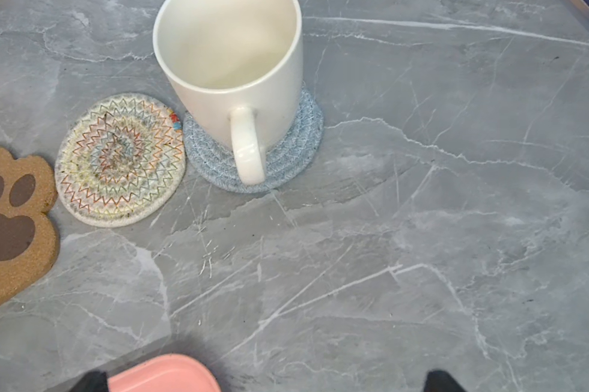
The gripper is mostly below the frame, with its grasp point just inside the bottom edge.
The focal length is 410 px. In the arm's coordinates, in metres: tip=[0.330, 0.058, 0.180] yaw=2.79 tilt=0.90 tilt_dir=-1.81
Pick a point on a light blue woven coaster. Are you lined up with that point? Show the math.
Light blue woven coaster: at (291, 155)
Spot straight below the gripper: (306, 369)
Offset right in the picture ≈ -0.005 m
Offset up in the picture ≈ 0.133 m
Picture right, in the arm's axes = (cos(yaw), sin(yaw)) = (cos(2.79), sin(2.79)) = (-0.939, 0.344)
Picture up, in the arm's axes = (-sin(yaw), cos(yaw)) = (-0.344, -0.939)
Move = offset right × picture right + offset up × picture up = -0.005 × (-0.939, 0.344) + 0.133 × (-0.344, -0.939) = (-0.041, -0.127) m
New position = tip + move = (0.330, 0.058) + (-0.041, -0.127) = (0.289, -0.069) m
Length of the move = √((-0.041)² + (-0.127)²) = 0.133 m
Lined up (within 0.02 m)? 0.133 ≥ 0.02, so no
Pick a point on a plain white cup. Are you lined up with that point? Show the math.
Plain white cup: at (227, 28)
Spot straight below the gripper: (306, 369)
Offset right in the picture ≈ -0.040 m
Offset up in the picture ≈ 0.190 m
Picture right, in the arm's axes = (cos(yaw), sin(yaw)) = (cos(2.79), sin(2.79)) = (-0.939, 0.344)
Picture up, in the arm's axes = (-sin(yaw), cos(yaw)) = (-0.344, -0.939)
Move = offset right × picture right + offset up × picture up = -0.040 × (-0.939, 0.344) + 0.190 × (-0.344, -0.939) = (-0.028, -0.192) m
New position = tip + move = (0.330, 0.058) + (-0.028, -0.192) = (0.302, -0.134) m
Length of the move = √((-0.028)² + (-0.192)²) = 0.194 m
Lined up (within 0.02 m)? 0.194 ≥ 0.02, so no
